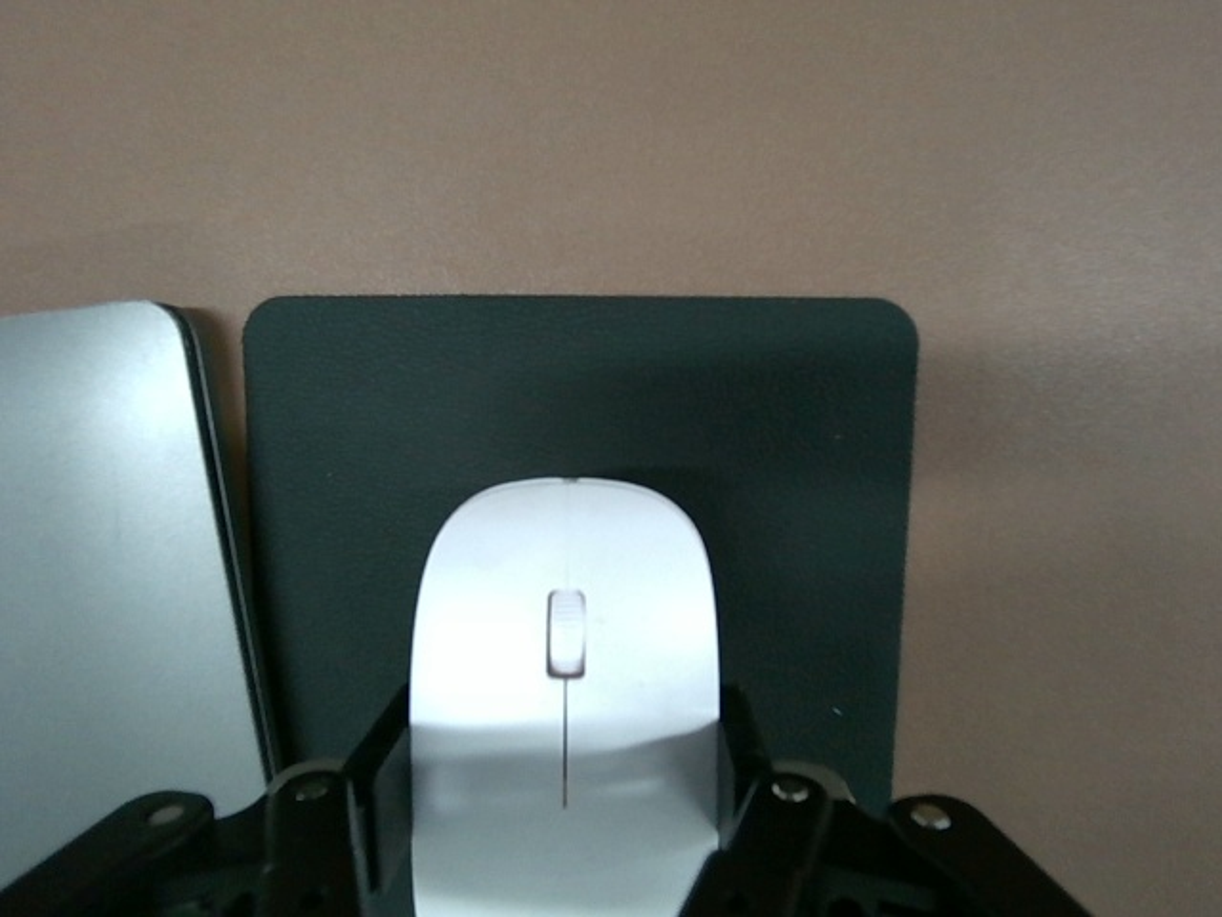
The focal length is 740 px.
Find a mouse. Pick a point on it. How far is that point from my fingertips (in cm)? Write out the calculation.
Where the fingertips would meet: at (570, 746), depth: about 16.4 cm
Mouse: at (568, 575), depth: about 13.6 cm
Ahead = object depth - fingertip depth = 13.6 - 16.4 = -2.8 cm
Right of the fingertips: about 0.1 cm
Down from the fingertips: about -4.2 cm
Total distance = sqrt(ahead^2 + right^2 + down^2) = sqrt((-2.8)^2 + 0.1^2 + (-4.2)^2) = 5.0 cm
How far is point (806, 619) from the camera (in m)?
0.182
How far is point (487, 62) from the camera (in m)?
0.172
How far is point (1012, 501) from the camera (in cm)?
17.8
